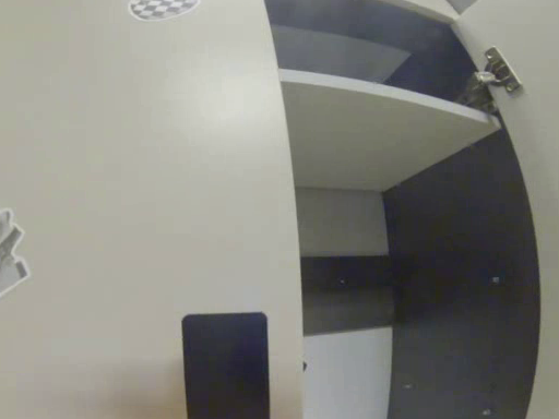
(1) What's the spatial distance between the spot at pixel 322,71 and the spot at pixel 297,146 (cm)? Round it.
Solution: I get 19 cm.
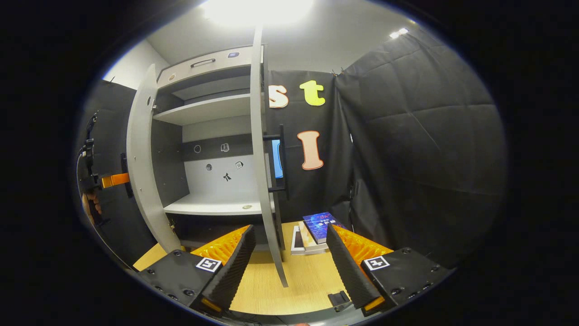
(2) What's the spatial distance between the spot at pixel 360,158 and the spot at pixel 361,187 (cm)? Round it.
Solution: I get 24 cm.
